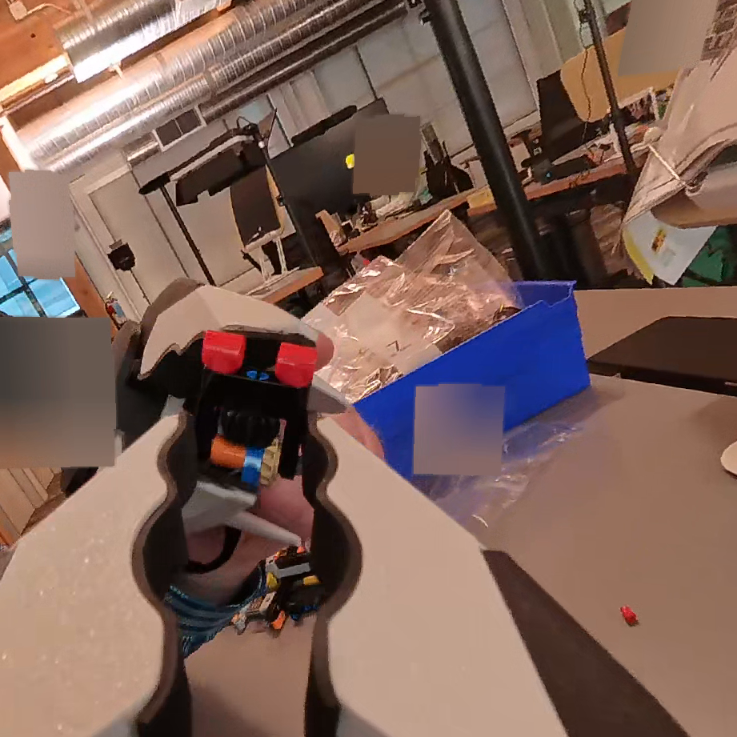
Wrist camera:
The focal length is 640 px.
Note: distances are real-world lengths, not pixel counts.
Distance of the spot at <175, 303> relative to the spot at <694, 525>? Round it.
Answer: Best guess: 35 centimetres.
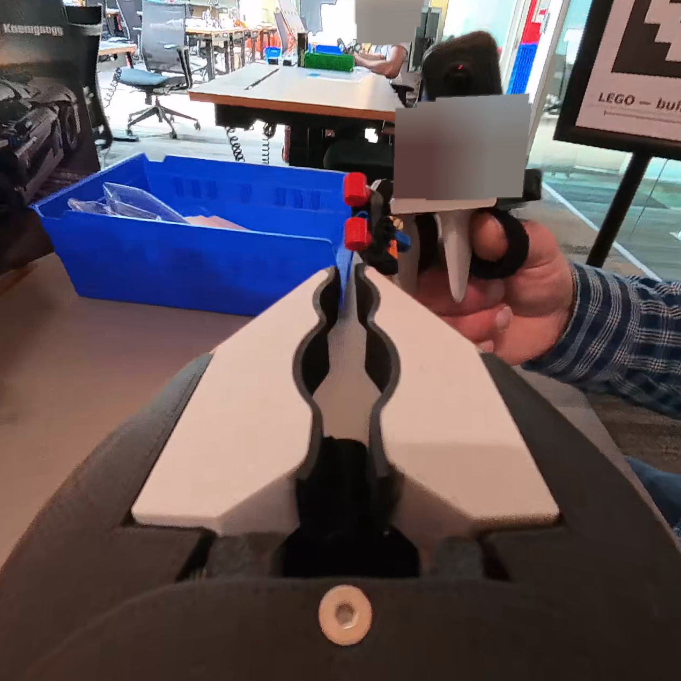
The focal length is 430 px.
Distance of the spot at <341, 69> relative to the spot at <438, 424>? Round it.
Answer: Best guess: 289 centimetres.
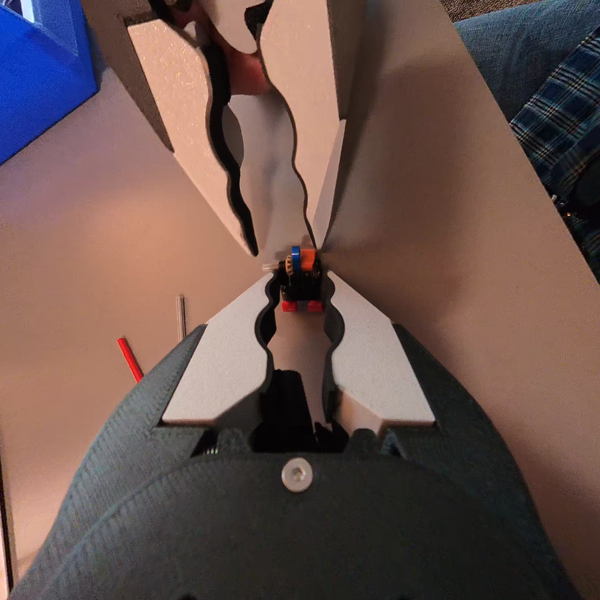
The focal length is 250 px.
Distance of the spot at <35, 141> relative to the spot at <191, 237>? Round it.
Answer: Best guess: 23 centimetres.
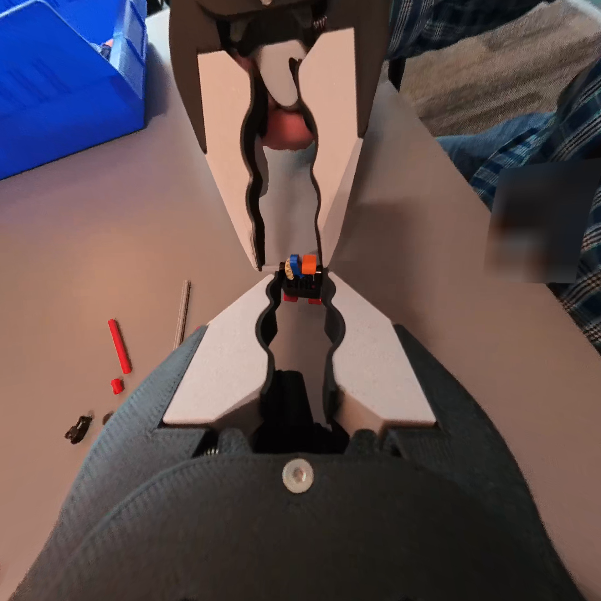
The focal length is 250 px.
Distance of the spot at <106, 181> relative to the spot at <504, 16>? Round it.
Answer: Best guess: 37 centimetres.
